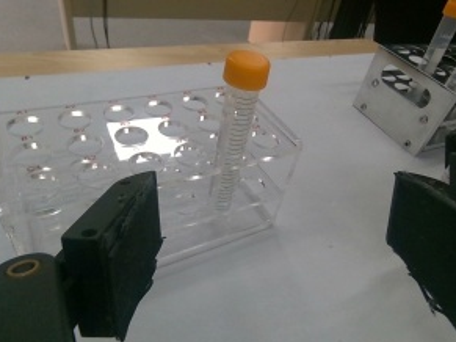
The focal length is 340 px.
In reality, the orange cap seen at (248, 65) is 0.02 m wide.
